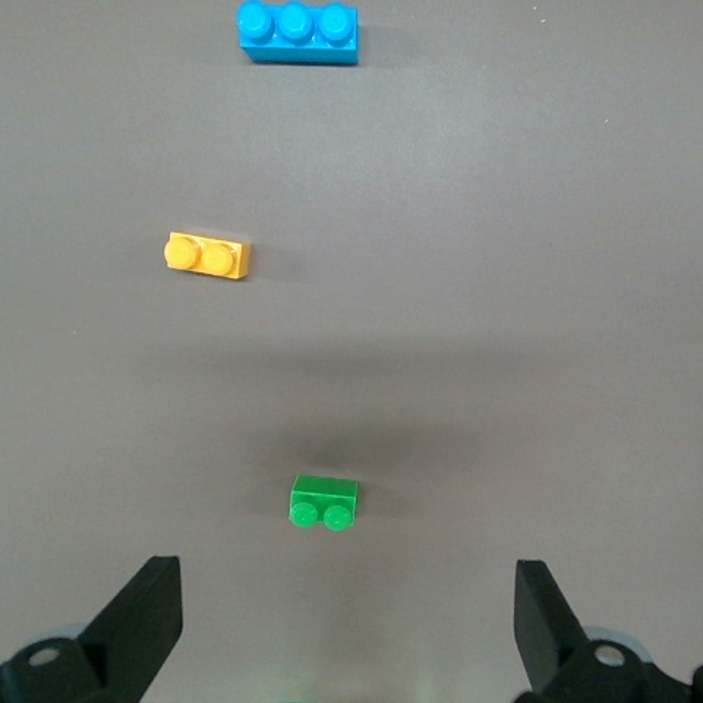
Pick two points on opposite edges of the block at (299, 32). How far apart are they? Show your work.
Actual size ≈ 9.5 cm
Opposite edges: (238, 30), (357, 34)
Apparent size = sqrt((357 - 238)^2 + (34 - 30)^2) = 119 px
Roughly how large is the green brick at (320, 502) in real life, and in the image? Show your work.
Actual size ≈ 6.4 cm
Opposite edges: (290, 500), (355, 506)
Apparent size = sqrt((355 - 290)^2 + (506 - 500)^2) = 65 px
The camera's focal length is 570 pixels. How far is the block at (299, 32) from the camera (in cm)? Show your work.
Depth = focal length * actual size / apparent size = 570 * 9.5 / 119 = 45.5 cm
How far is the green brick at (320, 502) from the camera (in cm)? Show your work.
Depth = focal length * actual size / apparent size = 570 * 6.4 / 65 = 56.1 cm
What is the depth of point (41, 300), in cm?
54.0
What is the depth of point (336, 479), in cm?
58.6
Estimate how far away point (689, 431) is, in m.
0.577
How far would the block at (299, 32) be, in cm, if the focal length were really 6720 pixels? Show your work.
Depth = focal length * actual size / apparent size = 6720 * 9.5 / 119 = 536.5 cm
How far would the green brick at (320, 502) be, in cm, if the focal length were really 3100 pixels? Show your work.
Depth = focal length * actual size / apparent size = 3100 * 6.4 / 65 = 305.2 cm
